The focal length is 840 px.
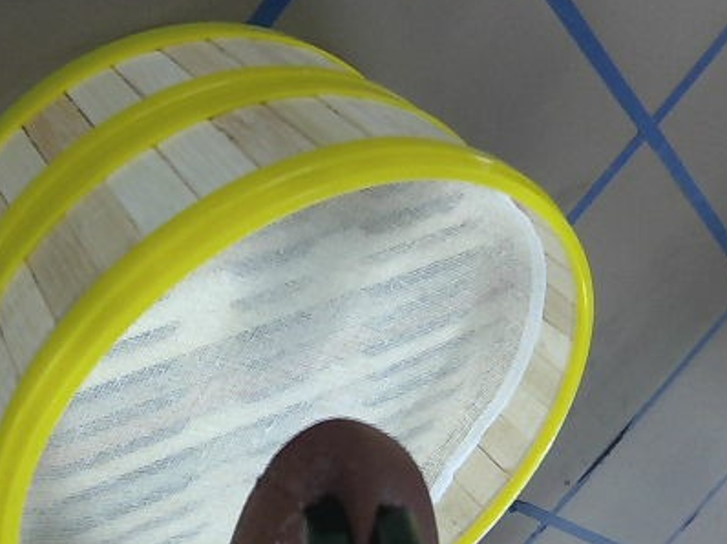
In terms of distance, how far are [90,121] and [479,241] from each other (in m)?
0.15

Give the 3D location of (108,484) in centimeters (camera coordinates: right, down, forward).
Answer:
(-8.6, 7.2, 28.0)

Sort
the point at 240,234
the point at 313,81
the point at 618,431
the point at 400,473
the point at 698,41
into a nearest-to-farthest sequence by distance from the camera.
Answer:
1. the point at 400,473
2. the point at 240,234
3. the point at 313,81
4. the point at 698,41
5. the point at 618,431

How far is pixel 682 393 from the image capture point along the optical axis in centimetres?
68.7

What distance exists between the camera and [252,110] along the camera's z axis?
0.25 meters

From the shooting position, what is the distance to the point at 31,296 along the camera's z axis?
0.22 metres

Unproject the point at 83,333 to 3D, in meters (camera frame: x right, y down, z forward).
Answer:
(-0.069, 0.015, 0.205)

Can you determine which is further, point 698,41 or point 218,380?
point 698,41

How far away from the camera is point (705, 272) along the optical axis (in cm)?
60.8

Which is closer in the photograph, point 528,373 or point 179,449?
point 179,449

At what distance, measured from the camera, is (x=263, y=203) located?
211mm

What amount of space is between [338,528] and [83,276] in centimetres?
10.4

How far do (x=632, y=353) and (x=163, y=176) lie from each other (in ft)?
1.52

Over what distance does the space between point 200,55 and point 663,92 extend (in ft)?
0.97

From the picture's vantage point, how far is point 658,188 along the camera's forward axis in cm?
52.5

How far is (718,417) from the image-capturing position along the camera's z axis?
748 millimetres

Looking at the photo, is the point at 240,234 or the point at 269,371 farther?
the point at 269,371

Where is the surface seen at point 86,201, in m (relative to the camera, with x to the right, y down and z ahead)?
(-0.077, -0.020, 0.231)

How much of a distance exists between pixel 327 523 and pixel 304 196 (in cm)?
9.1

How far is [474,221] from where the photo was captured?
309 mm

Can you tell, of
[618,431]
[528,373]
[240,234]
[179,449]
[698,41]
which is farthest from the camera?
[618,431]

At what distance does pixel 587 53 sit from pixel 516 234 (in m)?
0.16

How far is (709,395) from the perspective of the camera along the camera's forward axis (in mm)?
717
